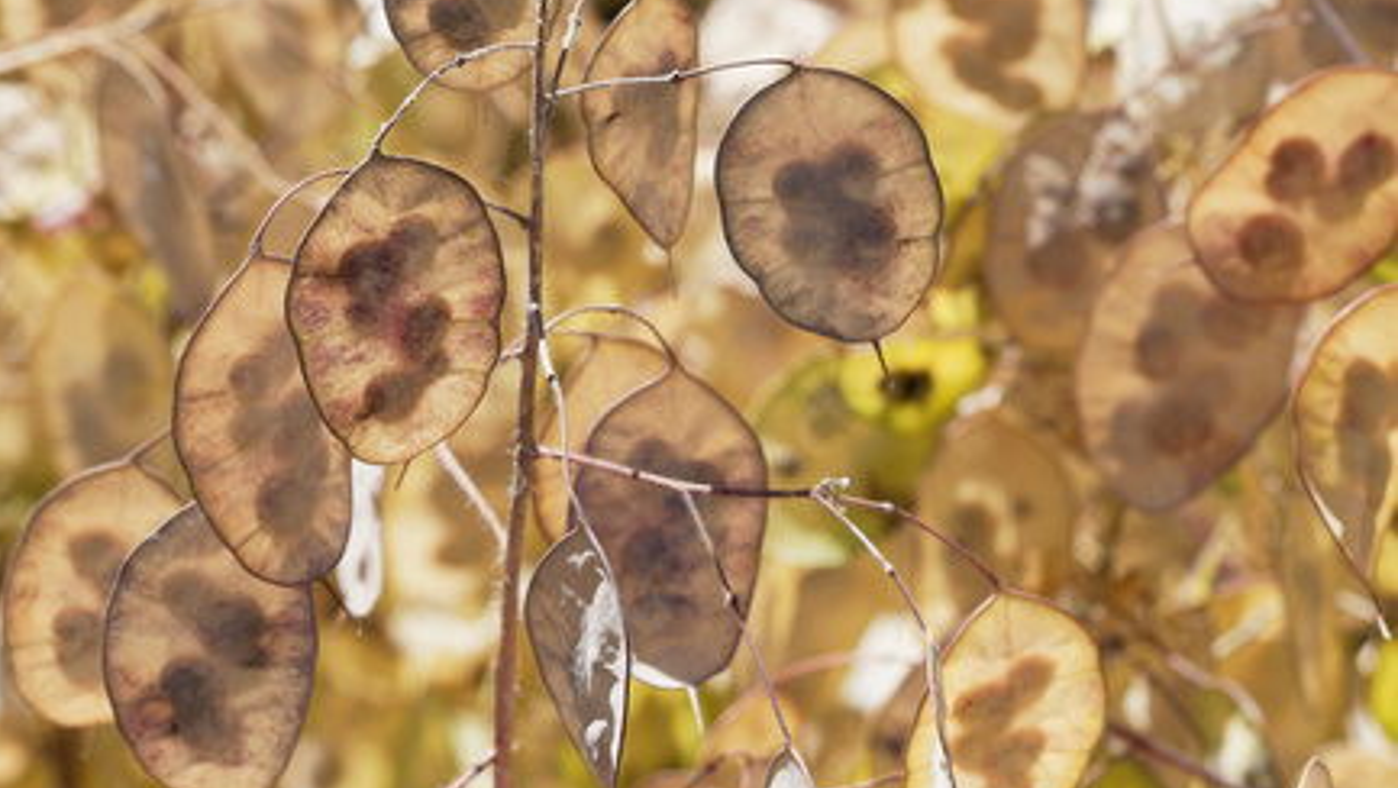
Quick check: how far is the dried seed pod at <259, 434> from the brown spotted pod at <398, 308>? (Unit: inches) approx. 1.2 in
Tell me the distance from the viewpoint to the dried seed pod at <259, 434>. (Unit: inches) approx. 14.7 in
Could you tell me how far apart the spot at <650, 172> and the spot at <1309, 227> really are? (Unit: inches) approx. 4.5 in
I'd like to know which is nearer the camera: the brown spotted pod at <398, 308> or the spot at <1309, 227>. the brown spotted pod at <398, 308>
